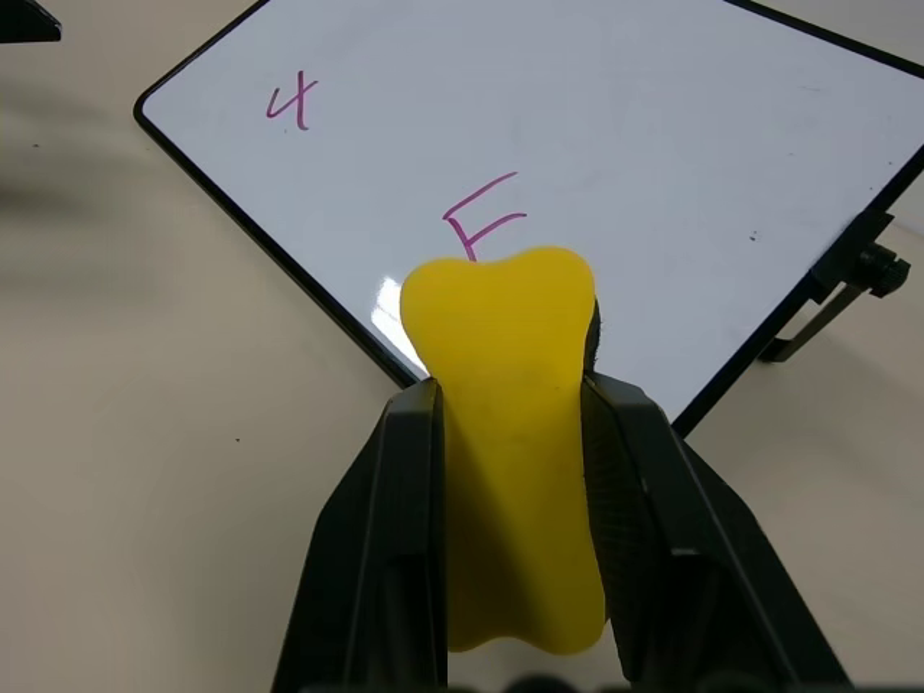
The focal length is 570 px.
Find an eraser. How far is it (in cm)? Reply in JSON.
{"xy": [504, 435], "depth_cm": 9.2}
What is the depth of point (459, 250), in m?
0.20
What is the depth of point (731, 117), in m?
0.20
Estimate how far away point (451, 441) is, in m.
0.09
